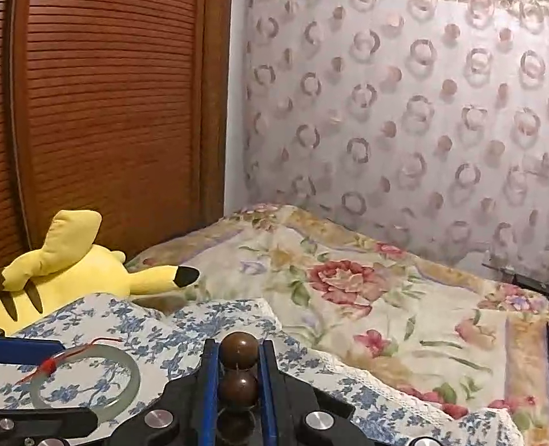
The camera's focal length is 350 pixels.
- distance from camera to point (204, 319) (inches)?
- 29.0 inches
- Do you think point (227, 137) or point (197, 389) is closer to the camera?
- Point (197, 389)
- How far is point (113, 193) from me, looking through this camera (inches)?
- 39.8 inches
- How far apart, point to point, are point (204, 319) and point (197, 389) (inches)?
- 26.8 inches
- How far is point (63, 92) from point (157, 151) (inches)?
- 16.8 inches
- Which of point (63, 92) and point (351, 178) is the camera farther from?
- Point (351, 178)
